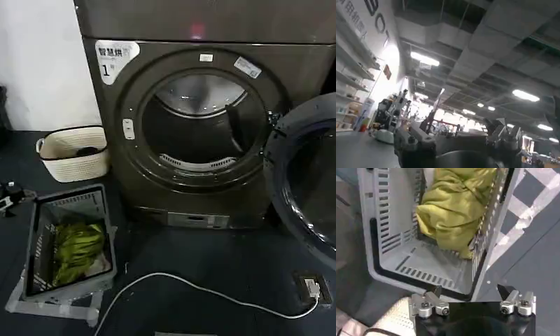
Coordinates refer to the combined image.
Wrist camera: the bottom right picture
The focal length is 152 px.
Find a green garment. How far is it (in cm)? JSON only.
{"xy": [453, 207], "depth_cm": 40.6}
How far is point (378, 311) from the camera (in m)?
0.829
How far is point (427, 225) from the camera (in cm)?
46.9
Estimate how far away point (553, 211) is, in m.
0.474
